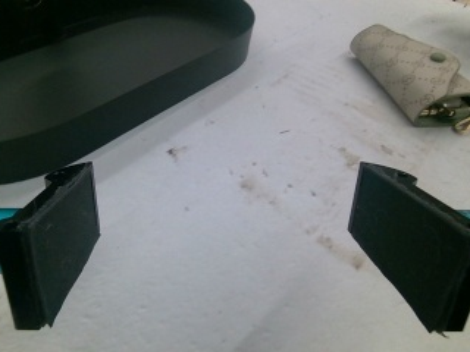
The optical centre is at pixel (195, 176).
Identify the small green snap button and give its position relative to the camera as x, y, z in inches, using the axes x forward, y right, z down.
(9.7, 7.4, -3.7)
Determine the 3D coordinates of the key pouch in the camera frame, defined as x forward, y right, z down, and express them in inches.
(9.5, 6.5, -3.3)
